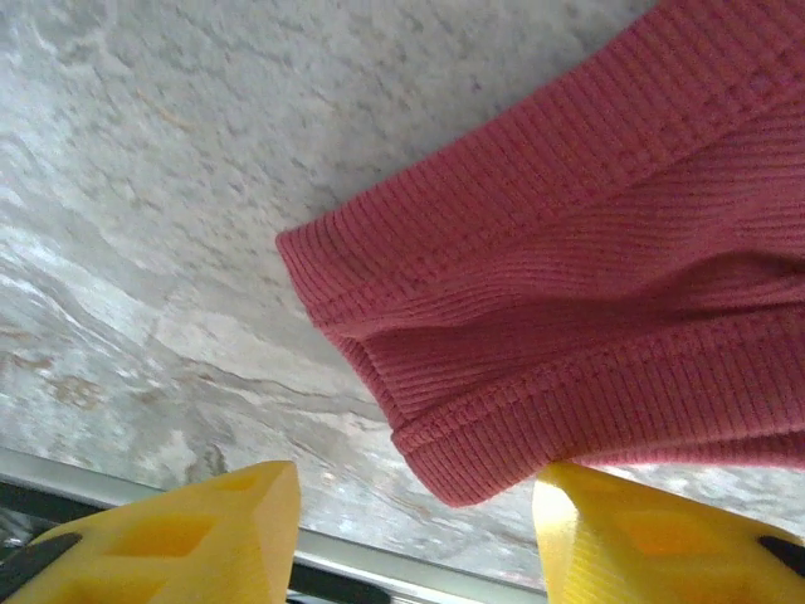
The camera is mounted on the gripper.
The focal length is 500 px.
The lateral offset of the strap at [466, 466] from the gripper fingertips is 10 mm to the right.
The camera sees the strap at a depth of 101 mm.
